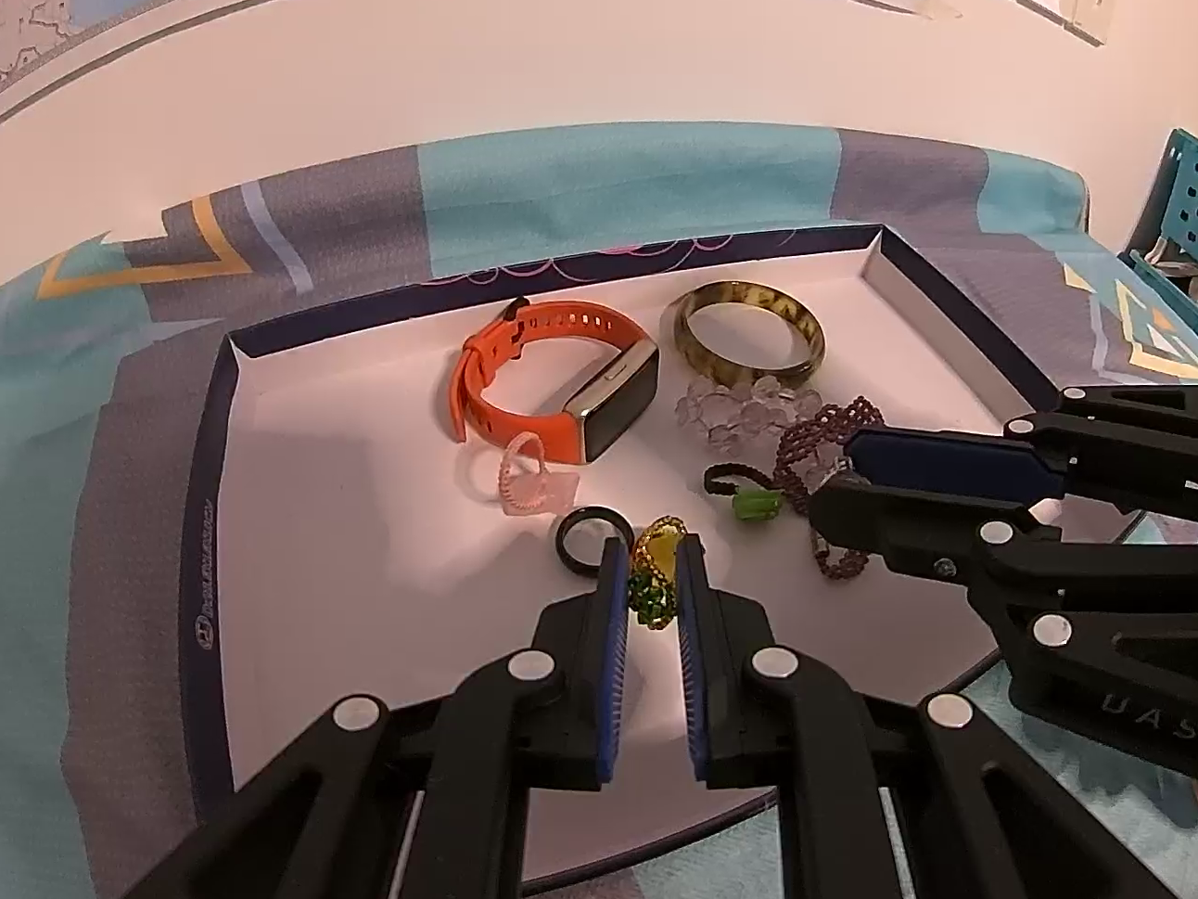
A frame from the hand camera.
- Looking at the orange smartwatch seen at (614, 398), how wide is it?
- 2.6 inches
